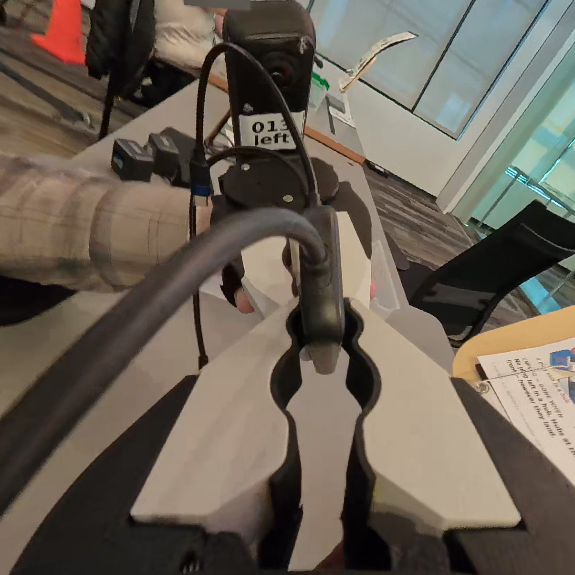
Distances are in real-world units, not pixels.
straight-line distance pixel (561, 55) to pixel (30, 117)	4.9 m
straight-line distance pixel (66, 112) to pixel (508, 458)	3.0 m
straight-line distance pixel (561, 46) to pixel (382, 92)	1.9 m
nearer to lens (pixel (221, 141) / pixel (30, 117))	Pixel (221, 141)
closer one (pixel (382, 92), pixel (66, 112))	Pixel (66, 112)
pixel (561, 55) camera depth	4.2 m
pixel (561, 46) camera distance	4.1 m
